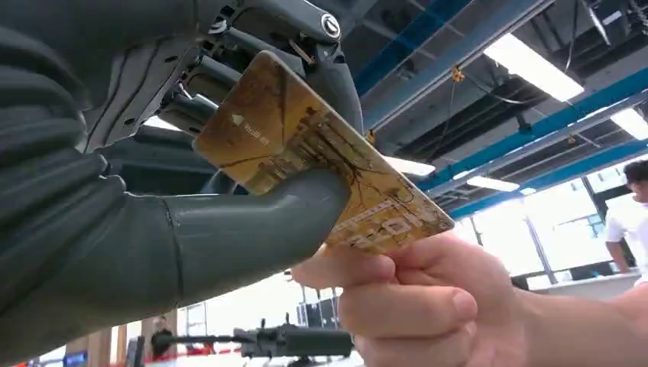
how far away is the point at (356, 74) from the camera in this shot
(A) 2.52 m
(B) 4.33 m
(A) 2.52 m
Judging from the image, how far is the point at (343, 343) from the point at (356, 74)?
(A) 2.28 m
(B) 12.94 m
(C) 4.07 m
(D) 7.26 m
(A) 2.28 m
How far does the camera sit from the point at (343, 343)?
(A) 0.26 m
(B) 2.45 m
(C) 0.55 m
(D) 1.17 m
(C) 0.55 m
